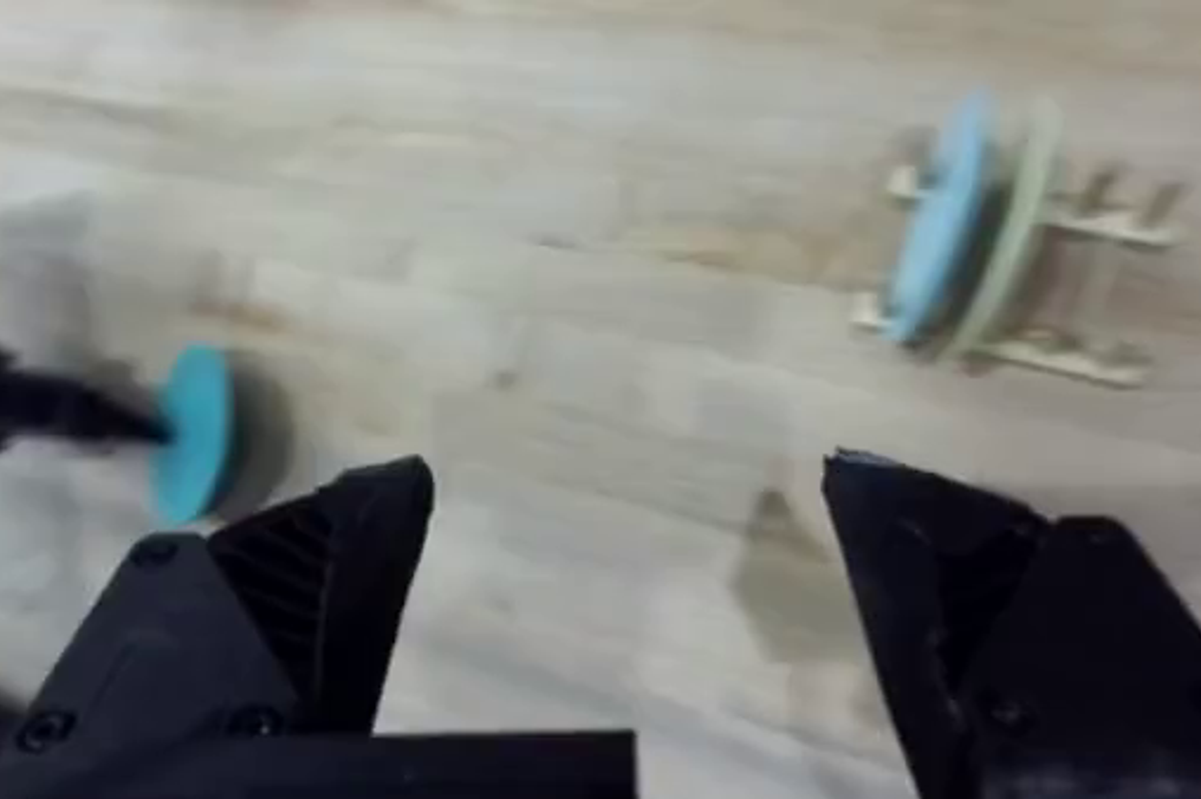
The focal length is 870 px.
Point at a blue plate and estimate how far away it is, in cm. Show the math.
Pixel: (939, 232)
Edges: (904, 343), (984, 95)
Apparent size = sqrt((984 - 904)**2 + (343 - 95)**2) = 261 px
Physical size ~ 10.5 cm
Depth = focal length * physical size / apparent size = 870 * 10.5 / 261 = 35.0 cm
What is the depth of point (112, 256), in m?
0.610
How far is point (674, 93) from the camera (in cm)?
49.5
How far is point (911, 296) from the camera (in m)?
0.371
